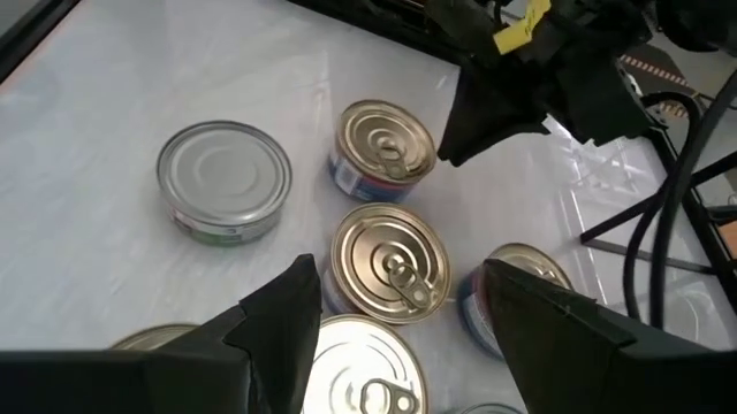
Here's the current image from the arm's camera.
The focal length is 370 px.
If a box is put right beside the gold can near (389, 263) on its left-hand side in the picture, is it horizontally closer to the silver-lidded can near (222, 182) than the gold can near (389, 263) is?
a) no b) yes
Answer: b)
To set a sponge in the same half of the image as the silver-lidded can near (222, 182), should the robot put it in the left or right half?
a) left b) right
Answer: a)
